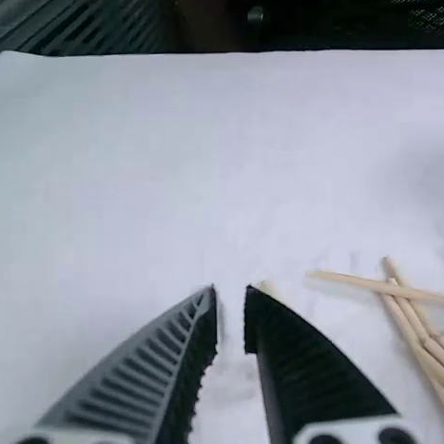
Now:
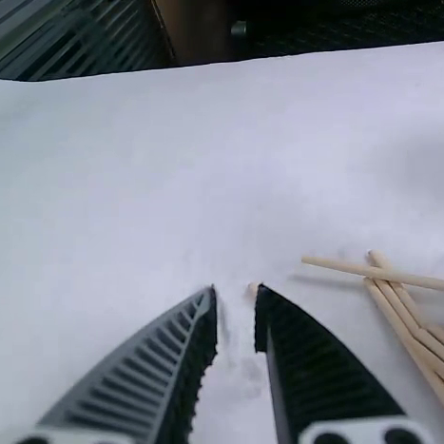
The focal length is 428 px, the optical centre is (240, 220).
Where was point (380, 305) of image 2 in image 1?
[392, 313]
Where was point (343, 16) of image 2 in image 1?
[363, 12]
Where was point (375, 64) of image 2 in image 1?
[395, 68]
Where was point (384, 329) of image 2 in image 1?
[394, 337]
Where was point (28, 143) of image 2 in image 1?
[43, 120]
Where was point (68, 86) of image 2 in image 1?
[85, 65]
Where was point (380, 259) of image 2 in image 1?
[393, 267]
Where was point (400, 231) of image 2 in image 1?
[414, 241]
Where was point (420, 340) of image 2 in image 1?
[429, 351]
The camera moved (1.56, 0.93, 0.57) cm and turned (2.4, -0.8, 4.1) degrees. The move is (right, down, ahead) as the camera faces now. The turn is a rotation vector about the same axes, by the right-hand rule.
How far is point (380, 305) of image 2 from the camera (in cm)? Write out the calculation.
Match in image 1: (392, 313)
Lens distortion: small
Without the rotation = (392, 313) rotated by (-2.4, 0.8, -4.1) degrees = (407, 321)
Shift in x = 407 − 380 = 27 px
Pixels from centre = 407 − 240 = 167 px
Depth = (focal length × move right − pixels from centre × move ahead) / shift = (428 × 1.56 − 167 × 0.57) / 27 = (667.68 − 95.19) / 27 = 572.49 / 27 = 21.2 cm
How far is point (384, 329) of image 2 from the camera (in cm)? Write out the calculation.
Match in image 1: (394, 337)
Lens distortion: small
Without the rotation = (394, 337) rotated by (-2.4, 0.8, -4.1) degrees = (411, 345)
Shift in x = 411 − 384 = 27 px
Pixels from centre = 411 − 240 = 171 px
Depth = (focal length × move right − pixels from centre × move ahead) / shift = (428 × 1.56 − 171 × 0.57) / 27 = (667.68 − 97.47) / 27 = 570.21 / 27 = 21.1 cm
